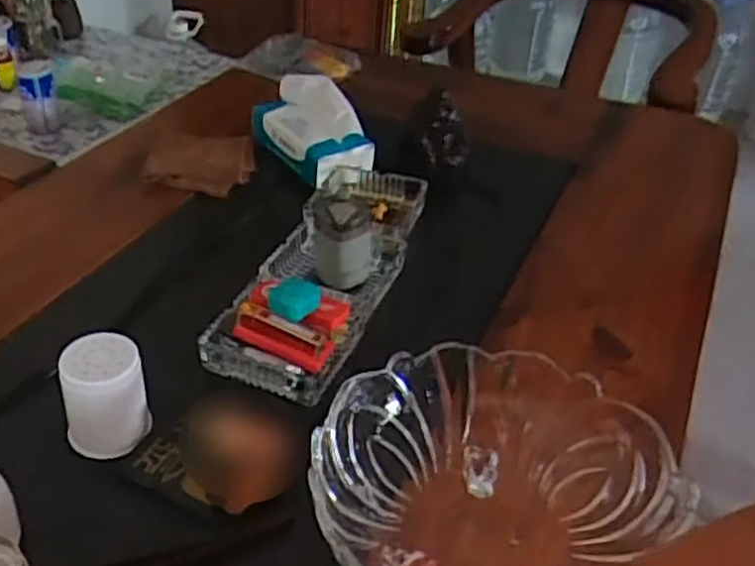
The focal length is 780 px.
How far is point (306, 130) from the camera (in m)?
0.981
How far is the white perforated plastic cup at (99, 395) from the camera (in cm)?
63.5
